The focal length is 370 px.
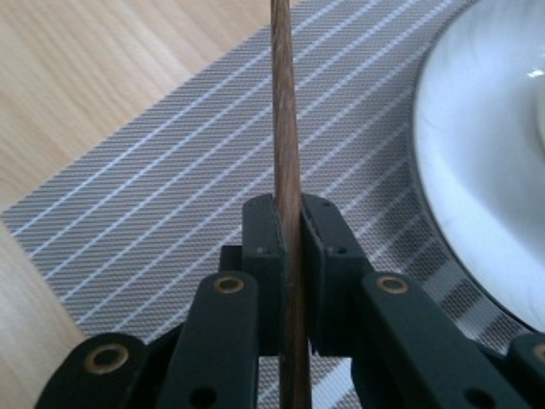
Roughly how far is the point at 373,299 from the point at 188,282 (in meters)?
0.12

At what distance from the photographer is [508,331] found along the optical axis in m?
0.18

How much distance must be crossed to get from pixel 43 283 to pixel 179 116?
10.1 cm

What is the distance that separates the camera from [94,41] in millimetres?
188

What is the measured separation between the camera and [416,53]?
0.670 ft

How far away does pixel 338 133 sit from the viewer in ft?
0.62

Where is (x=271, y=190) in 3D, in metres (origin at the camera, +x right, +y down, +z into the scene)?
(-0.001, -0.007, 0.181)

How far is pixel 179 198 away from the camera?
0.18 meters

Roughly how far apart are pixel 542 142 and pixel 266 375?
176 mm

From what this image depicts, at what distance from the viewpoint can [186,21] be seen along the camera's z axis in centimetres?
19.5

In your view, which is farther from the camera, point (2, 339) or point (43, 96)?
point (43, 96)

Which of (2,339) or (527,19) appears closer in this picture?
(2,339)

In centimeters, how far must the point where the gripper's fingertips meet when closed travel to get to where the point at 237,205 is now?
6.8

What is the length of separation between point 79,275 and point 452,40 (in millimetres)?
204

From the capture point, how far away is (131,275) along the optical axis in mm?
166

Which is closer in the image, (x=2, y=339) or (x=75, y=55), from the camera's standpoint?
(x=2, y=339)

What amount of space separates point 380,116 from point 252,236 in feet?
0.45

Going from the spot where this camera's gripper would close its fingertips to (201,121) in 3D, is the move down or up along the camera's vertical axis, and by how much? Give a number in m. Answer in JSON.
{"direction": "up", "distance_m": 0.048}

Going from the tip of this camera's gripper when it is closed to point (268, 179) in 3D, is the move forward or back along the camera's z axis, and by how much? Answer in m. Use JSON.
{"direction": "forward", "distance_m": 0.069}

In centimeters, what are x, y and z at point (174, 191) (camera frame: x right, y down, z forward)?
(-4.7, -0.6, 17.6)

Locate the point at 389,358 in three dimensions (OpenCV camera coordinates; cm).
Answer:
(1.8, 2.4, 5.9)

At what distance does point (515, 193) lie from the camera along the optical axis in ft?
0.61

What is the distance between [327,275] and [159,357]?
0.04 m

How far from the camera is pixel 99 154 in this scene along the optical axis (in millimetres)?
176

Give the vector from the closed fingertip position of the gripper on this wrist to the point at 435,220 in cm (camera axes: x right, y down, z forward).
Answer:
(6.2, 0.0, 3.9)
